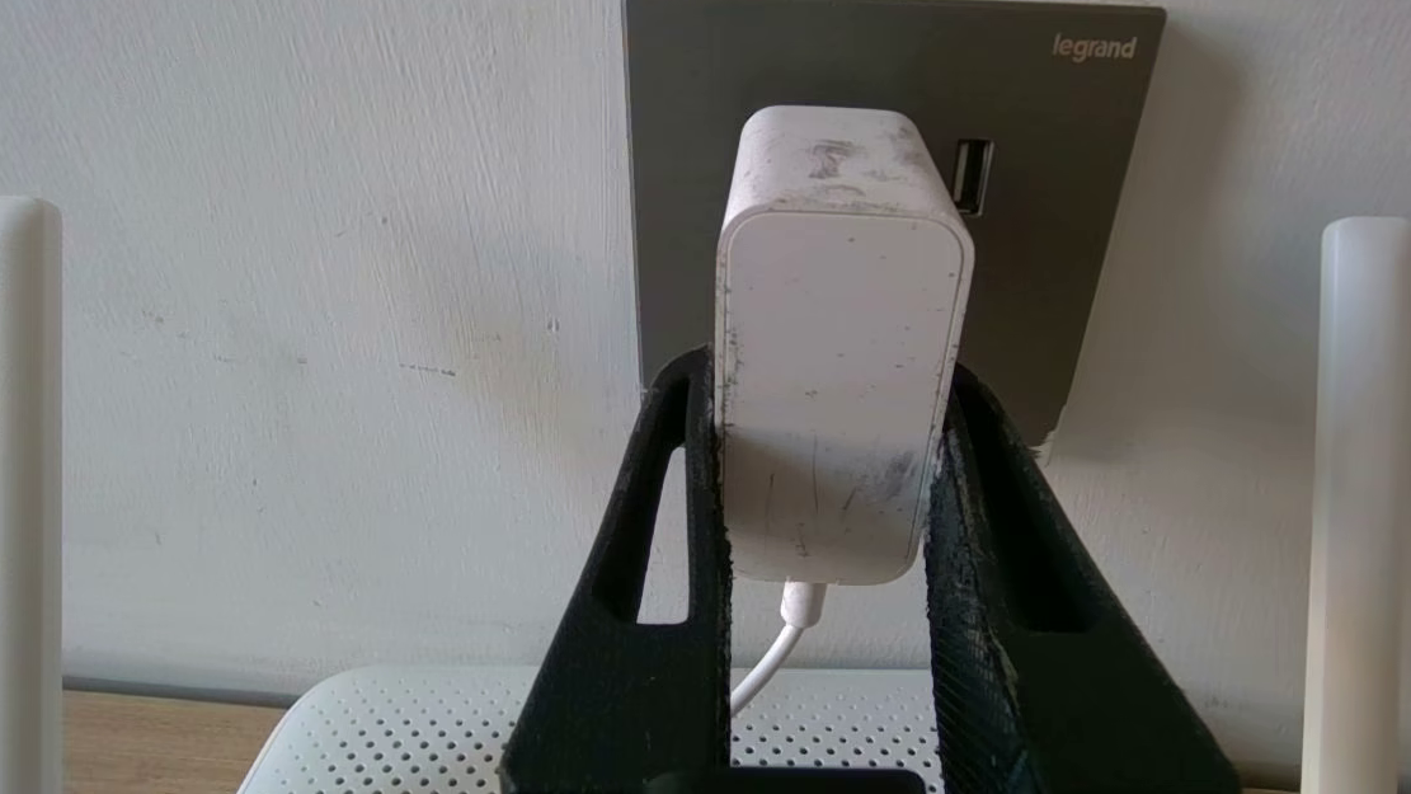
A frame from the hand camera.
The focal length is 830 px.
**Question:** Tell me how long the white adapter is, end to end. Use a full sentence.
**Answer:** Lengthwise, the white adapter comes in at around 7.4 centimeters.

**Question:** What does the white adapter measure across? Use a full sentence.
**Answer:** The white adapter measures 3.1 centimeters across.

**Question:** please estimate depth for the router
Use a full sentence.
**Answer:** Measured from the camera, the router is 20.7 centimeters away.

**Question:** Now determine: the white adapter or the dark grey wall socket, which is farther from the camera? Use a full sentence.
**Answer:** Ranking the white adapter and the dark grey wall socket by depth, the farther comes out as the dark grey wall socket.

